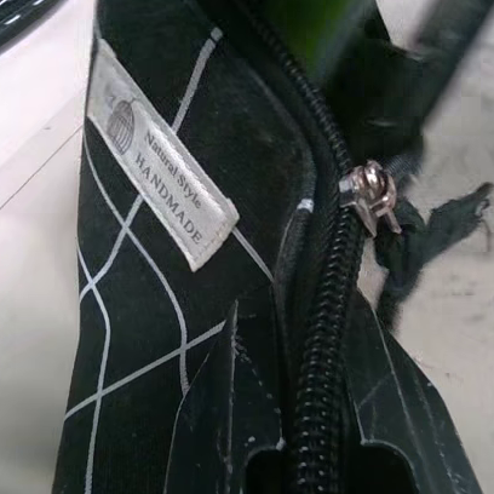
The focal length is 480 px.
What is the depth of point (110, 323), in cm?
14.4
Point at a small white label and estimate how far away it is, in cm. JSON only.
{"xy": [184, 199], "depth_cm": 11.4}
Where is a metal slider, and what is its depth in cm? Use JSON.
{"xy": [367, 189], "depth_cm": 7.3}
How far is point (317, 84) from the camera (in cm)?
9.2
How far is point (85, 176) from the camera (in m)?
0.16
